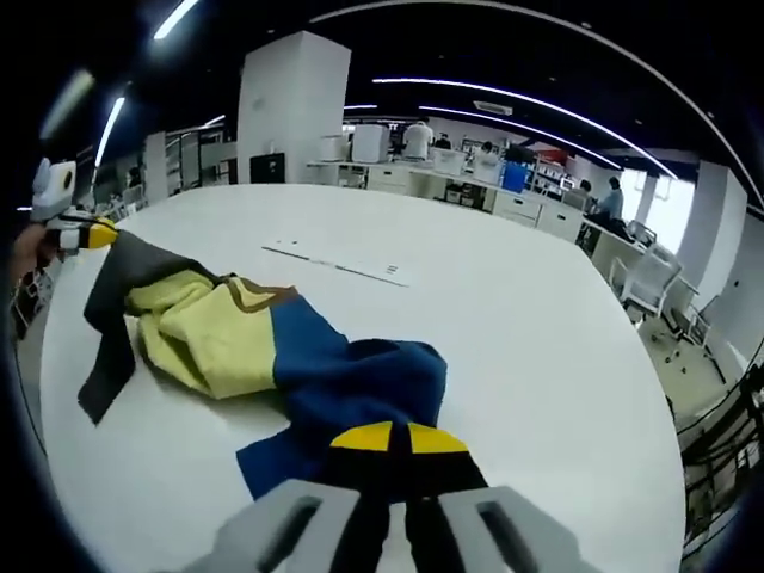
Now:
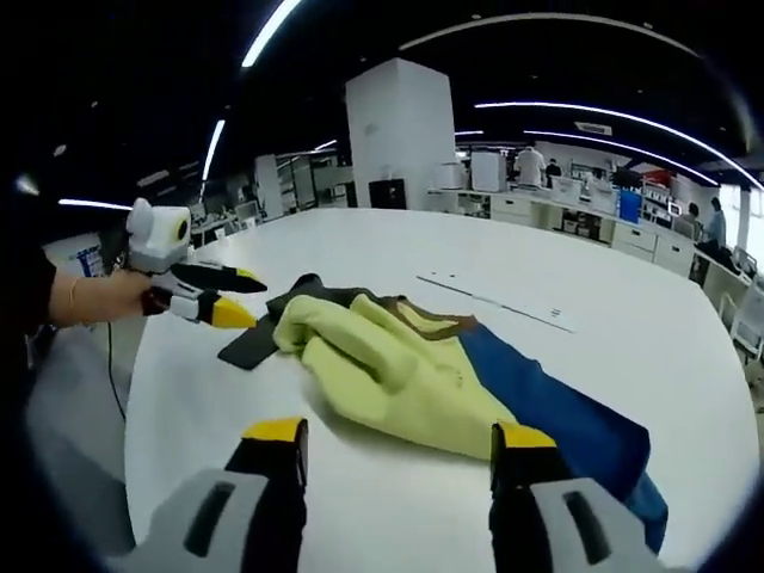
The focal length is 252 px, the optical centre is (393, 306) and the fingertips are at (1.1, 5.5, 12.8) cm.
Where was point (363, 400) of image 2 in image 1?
[174, 359]
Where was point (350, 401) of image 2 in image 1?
[165, 359]
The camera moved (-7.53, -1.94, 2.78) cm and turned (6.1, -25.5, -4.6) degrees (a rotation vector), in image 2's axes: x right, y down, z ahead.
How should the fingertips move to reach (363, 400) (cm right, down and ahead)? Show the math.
In image 1: (174, 359)
Lens distortion: too large to triangulate
Depth by eye ≈ 19.0 cm
Right of the camera ≈ -2.4 cm
Down from the camera ≈ 7.5 cm
Offset = (right, down, depth) - fingertips = (-2.4, 7.5, 19.0) - (1.1, 5.5, 12.8) = (-3.5, 2.0, 6.2) cm
Is that point where the fingertips would close? no
